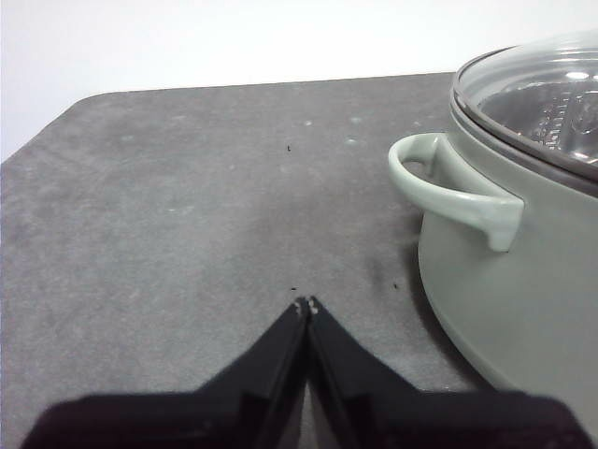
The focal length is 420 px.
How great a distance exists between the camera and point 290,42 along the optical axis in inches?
28.19

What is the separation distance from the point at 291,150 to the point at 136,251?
0.742ft

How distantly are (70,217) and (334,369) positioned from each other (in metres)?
0.390

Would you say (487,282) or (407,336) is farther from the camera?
(407,336)

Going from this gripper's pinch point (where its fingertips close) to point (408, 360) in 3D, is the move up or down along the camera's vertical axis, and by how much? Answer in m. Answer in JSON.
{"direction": "down", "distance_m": 0.053}

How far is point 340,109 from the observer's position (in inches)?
24.09

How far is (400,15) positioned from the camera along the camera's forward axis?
0.703 meters

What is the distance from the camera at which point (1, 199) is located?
436mm

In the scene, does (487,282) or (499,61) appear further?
(499,61)

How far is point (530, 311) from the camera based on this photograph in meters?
0.178

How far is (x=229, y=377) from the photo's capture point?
84 millimetres

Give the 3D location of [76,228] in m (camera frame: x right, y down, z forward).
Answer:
(-0.207, 0.003, 0.384)

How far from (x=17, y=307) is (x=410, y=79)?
0.643 meters

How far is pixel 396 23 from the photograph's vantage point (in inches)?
27.95

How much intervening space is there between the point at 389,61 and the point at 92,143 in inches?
19.52

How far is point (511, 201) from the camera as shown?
0.167 metres

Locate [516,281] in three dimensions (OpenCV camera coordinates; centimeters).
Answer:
(8.8, 2.4, 17.9)

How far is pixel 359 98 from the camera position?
0.652m

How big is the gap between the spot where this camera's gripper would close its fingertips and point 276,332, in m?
0.029

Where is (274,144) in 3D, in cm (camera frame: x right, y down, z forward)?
(-3.9, -9.9, 52.3)

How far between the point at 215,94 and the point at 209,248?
42.7 centimetres

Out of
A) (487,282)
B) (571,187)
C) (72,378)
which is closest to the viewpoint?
(571,187)

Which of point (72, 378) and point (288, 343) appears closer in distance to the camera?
point (288, 343)

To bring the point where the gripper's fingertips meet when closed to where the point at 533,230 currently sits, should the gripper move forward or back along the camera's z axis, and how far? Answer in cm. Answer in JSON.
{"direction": "forward", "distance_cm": 3.3}

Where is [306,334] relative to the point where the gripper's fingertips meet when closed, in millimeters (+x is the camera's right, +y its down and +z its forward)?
(0, 1, -24)

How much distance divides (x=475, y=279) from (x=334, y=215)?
19.2 centimetres

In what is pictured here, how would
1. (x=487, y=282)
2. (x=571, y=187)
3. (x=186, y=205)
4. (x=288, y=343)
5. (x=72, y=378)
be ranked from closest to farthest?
1. (x=288, y=343)
2. (x=571, y=187)
3. (x=487, y=282)
4. (x=72, y=378)
5. (x=186, y=205)
